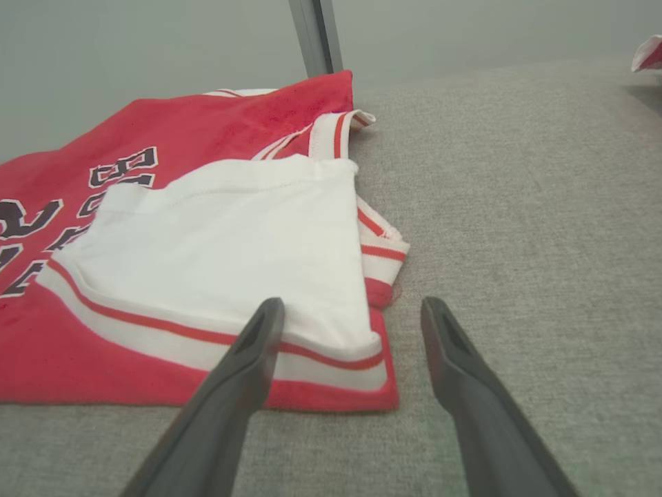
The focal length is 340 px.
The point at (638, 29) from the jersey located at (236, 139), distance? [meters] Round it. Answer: 0.67 m
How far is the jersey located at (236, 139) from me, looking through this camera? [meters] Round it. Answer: 0.23 m
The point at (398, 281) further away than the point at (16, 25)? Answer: no
